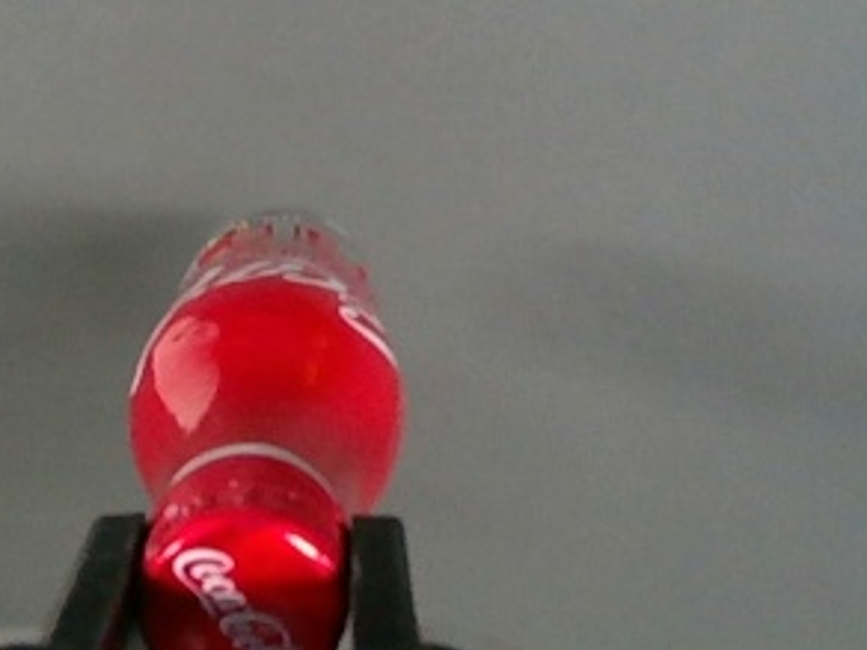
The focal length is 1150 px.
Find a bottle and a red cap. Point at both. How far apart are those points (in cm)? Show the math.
Bottle: pixel (268, 387), depth ~ 17.8 cm
Red cap: pixel (247, 595), depth ~ 13.6 cm
Offset across the image ~ 1.8 cm
Depth offset = 17.8 - 13.6 = 4.2 cm
Total distance = sqrt(offset across the image**2 + depth offset**2) = sqrt(1.8**2 + 4.2**2) = 4.6 cm
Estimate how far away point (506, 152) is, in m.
0.48
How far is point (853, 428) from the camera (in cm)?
50.2
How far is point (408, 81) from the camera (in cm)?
47.6
